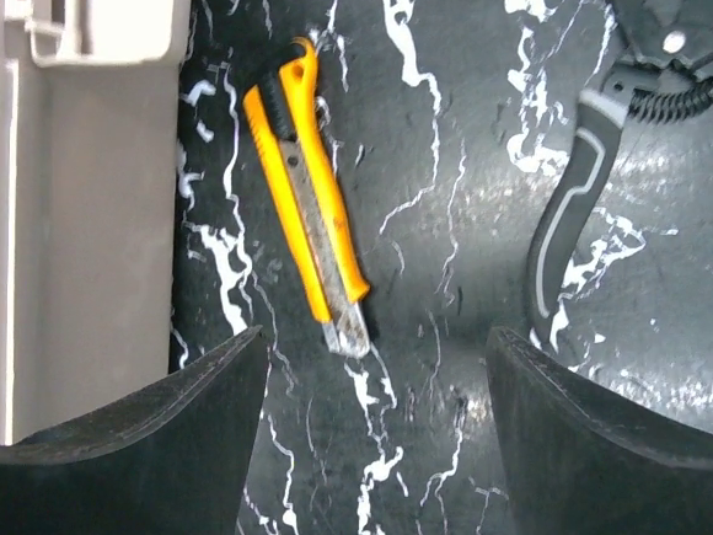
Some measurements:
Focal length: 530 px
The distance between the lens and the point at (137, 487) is 7 centimeters.
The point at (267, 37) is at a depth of 26 centimeters.
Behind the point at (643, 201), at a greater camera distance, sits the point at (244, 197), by 6 centimeters.
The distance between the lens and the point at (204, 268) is 28 centimeters.
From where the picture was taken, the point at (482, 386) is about 24 centimeters away.
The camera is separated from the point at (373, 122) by 25 centimeters.
